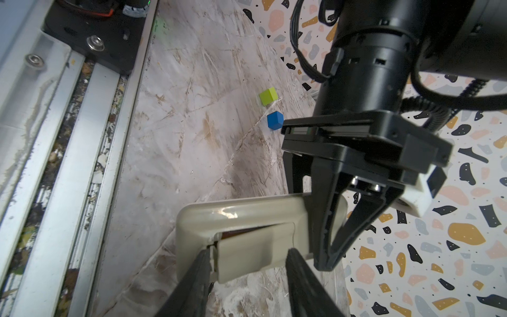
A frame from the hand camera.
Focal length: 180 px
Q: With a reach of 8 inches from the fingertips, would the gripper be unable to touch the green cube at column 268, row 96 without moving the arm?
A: yep
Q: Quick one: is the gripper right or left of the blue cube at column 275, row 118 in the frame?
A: left
